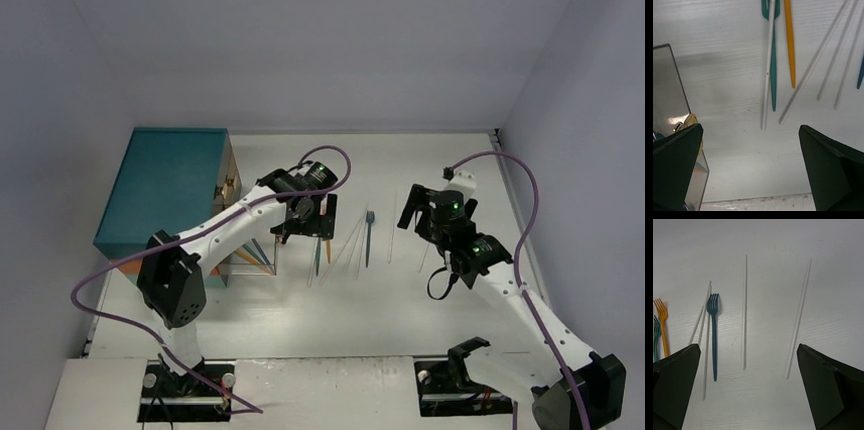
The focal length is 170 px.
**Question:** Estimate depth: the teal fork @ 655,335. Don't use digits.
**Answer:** Thirty-six centimetres.

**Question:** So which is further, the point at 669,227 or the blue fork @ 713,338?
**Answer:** The point at 669,227.

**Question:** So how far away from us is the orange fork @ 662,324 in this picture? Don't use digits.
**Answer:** Thirty-six centimetres.

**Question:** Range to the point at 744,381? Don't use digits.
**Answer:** Thirty-two centimetres.

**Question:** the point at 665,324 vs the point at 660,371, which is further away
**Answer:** The point at 665,324.

